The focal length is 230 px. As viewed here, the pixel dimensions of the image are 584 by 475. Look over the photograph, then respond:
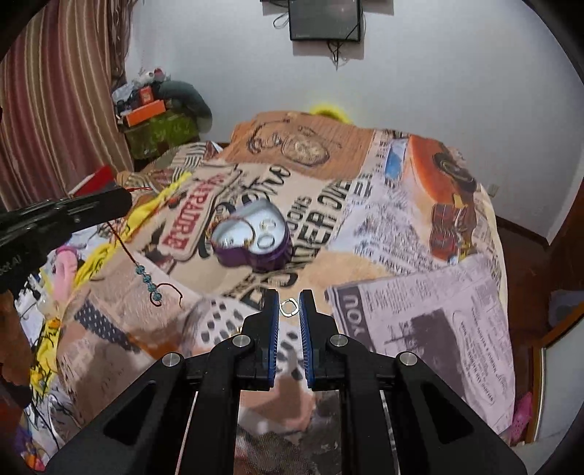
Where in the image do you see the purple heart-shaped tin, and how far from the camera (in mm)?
(252, 237), 282 mm

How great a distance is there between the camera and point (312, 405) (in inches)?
5.49

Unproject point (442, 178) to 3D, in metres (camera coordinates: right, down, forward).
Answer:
(0.415, -0.165, 0.471)

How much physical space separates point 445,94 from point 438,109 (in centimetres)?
11.2

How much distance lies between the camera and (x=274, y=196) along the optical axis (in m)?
0.373

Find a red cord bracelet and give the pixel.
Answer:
(148,279)

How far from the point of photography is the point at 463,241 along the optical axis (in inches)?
12.17

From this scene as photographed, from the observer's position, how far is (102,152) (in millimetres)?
1231

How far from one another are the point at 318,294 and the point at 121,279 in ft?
0.872

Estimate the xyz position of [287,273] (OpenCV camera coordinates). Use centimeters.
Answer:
(0.2, 3.4, 24.1)

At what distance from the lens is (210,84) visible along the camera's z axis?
1.300 metres

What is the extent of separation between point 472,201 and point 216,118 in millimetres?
1701

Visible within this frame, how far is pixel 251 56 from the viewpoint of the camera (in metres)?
1.081

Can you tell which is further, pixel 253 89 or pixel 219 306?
pixel 253 89

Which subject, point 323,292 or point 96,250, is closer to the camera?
point 323,292

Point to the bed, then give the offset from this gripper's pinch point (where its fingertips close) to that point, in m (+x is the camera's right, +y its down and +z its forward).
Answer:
(419, 262), offset (0.181, -0.008, 0.135)

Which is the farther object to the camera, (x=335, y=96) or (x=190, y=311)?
(x=335, y=96)

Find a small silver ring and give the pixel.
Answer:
[289, 307]

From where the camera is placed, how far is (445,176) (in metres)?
0.468

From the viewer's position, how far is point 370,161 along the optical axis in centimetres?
57.8

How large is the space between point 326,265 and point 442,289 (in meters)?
0.162
